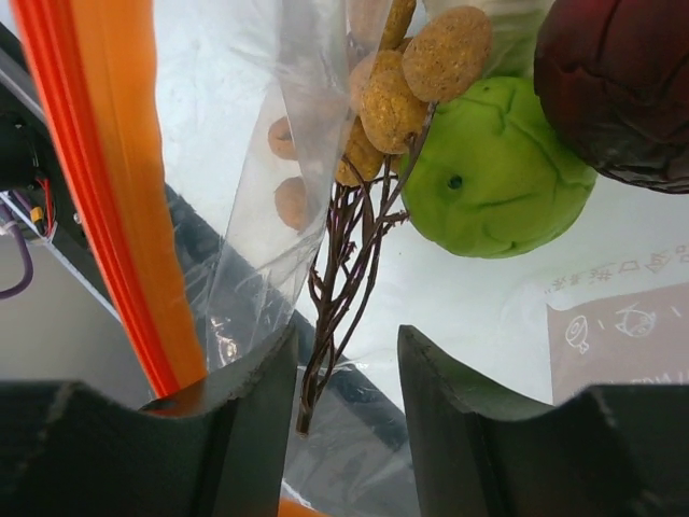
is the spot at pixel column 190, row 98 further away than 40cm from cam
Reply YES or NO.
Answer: NO
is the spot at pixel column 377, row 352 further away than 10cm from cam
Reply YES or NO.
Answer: YES
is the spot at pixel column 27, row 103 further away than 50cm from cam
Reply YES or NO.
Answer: NO
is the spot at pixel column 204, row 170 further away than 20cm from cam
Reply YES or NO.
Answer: YES
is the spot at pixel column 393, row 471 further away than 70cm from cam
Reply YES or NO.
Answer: NO
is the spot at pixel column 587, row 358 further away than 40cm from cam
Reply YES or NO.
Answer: NO
